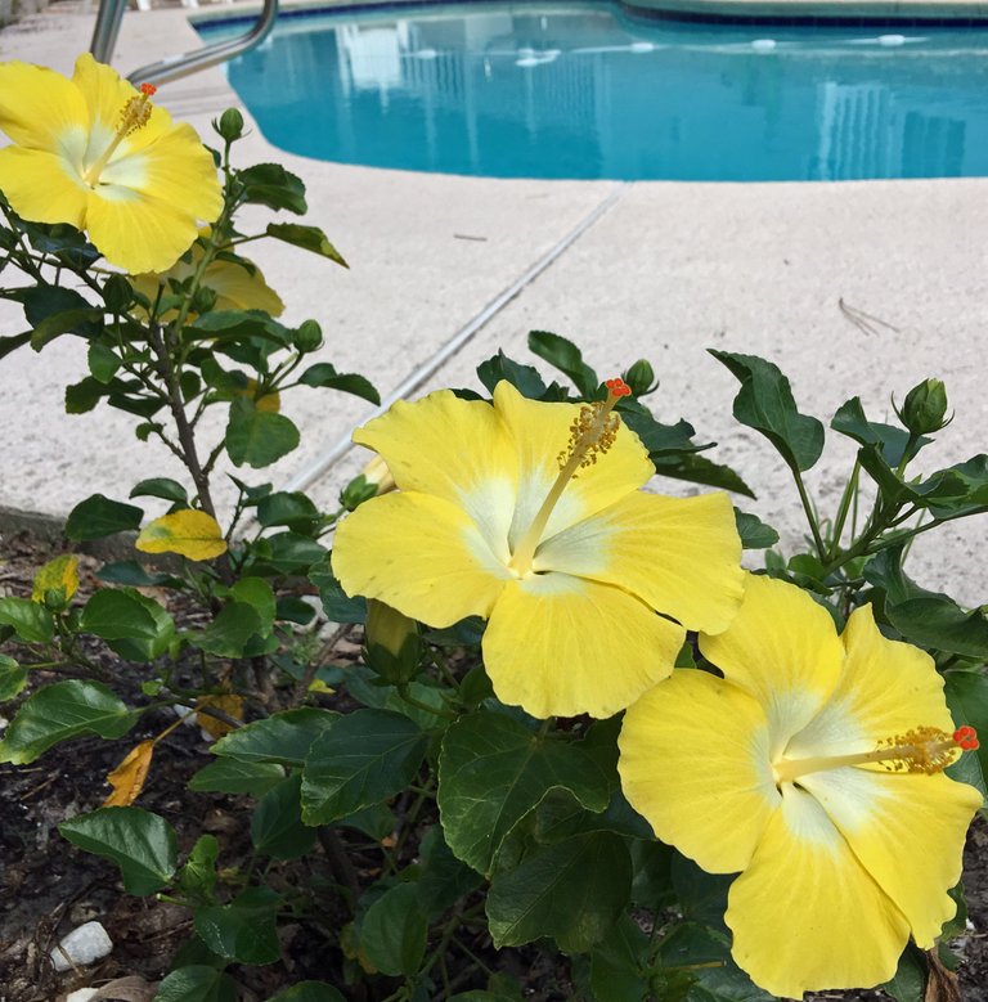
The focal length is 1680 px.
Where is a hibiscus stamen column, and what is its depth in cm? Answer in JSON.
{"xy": [892, 754], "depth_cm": 52.2}
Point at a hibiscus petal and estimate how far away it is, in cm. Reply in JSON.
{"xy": [659, 556], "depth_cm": 55.4}
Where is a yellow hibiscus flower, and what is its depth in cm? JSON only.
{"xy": [542, 547], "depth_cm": 57.8}
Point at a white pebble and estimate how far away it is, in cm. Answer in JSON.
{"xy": [82, 947], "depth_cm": 78.0}
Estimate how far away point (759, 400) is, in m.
0.640
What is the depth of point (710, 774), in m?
0.516
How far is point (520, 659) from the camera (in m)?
0.516
